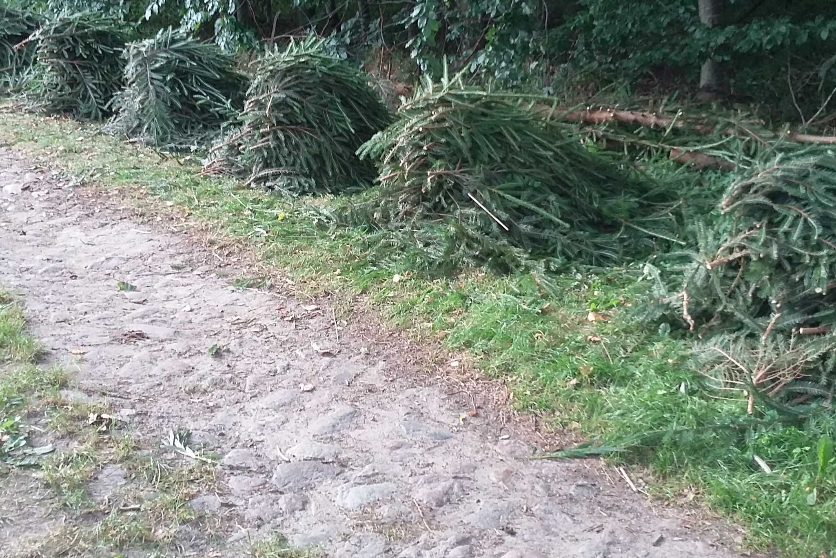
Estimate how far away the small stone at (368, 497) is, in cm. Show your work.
Opposite edges: (340, 504), (394, 484)
Real size ≈ 20.4 cm
Size in the image = sqrt((394 - 340)^2 + (504 - 484)^2) = 58 px
Focal length ≈ 990 px
Depth = focal length * real size / size in the image = 990 * 20.4 / 58 = 348.2 cm
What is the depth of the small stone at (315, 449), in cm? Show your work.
Opposite edges: (285, 451), (339, 453)
Real size ≈ 20.8 cm
Size in the image = sqrt((339 - 285)^2 + (453 - 451)^2) = 54 px
Depth = focal length * real size / size in the image = 990 * 20.8 / 54 = 381.3 cm
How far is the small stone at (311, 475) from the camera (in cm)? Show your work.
Opposite edges: (272, 478), (342, 469)
Real size ≈ 25.8 cm
Size in the image = sqrt((342 - 272)^2 + (478 - 469)^2) = 71 px
Depth = focal length * real size / size in the image = 990 * 25.8 / 71 = 359.7 cm
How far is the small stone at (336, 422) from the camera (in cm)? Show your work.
Opposite edges: (310, 432), (358, 410)
Real size ≈ 21.8 cm
Size in the image = sqrt((358 - 310)^2 + (432 - 410)^2) = 53 px
Depth = focal length * real size / size in the image = 990 * 21.8 / 53 = 407.2 cm
